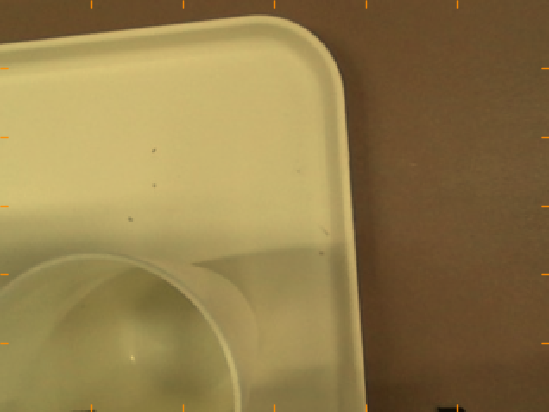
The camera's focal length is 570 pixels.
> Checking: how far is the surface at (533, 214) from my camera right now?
Close to 21.0cm.
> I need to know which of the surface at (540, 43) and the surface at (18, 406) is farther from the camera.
The surface at (540, 43) is more distant.
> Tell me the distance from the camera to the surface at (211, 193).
It's about 22.7cm away.
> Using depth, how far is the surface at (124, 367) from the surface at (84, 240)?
Best guess: 5.3cm.
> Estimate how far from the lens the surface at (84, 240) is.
Depth: 23.5cm.
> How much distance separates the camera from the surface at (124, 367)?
Looks like 22.6cm.
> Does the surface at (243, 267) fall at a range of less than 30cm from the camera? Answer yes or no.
Yes.
